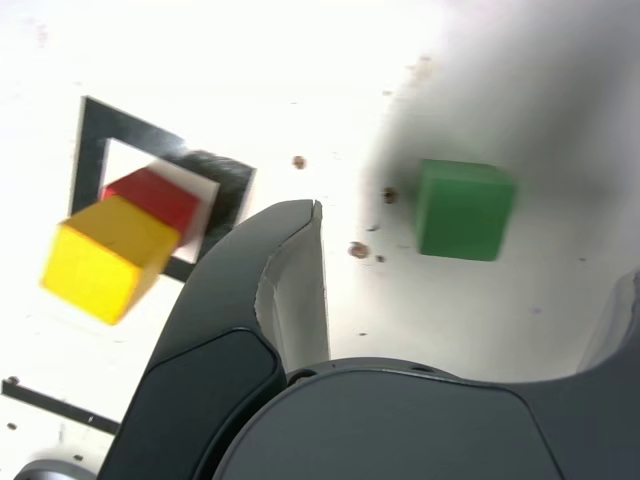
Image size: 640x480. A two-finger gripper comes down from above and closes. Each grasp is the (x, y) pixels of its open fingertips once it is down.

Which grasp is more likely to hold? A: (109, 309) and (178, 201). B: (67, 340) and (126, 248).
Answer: A

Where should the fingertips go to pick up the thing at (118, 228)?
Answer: [[77, 192], [149, 305]]

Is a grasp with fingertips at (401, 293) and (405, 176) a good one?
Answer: No

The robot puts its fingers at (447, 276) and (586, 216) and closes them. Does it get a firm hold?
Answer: No

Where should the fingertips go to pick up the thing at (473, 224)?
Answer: [[453, 265], [459, 127]]

